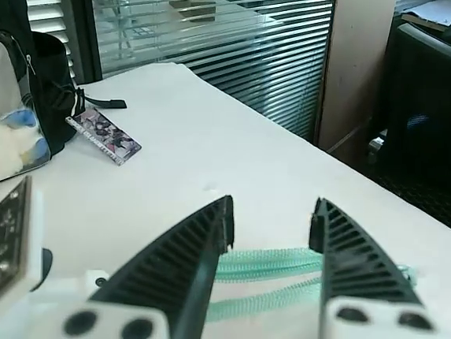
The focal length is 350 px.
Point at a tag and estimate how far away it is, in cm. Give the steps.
Location: (105, 135)
Opposite edges: (80, 114), (131, 156)
Size in pixels = √((131 − 80)² + (156 − 114)²) = 66 px
True size ≈ 10.1 cm
Depth = focal length × true size ÷ size in pixels = 350 × 10.1 ÷ 66 = 53.6 cm
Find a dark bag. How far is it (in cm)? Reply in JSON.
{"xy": [29, 79], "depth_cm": 42.5}
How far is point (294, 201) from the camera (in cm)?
49.5
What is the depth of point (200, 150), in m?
0.559
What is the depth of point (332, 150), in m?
1.754
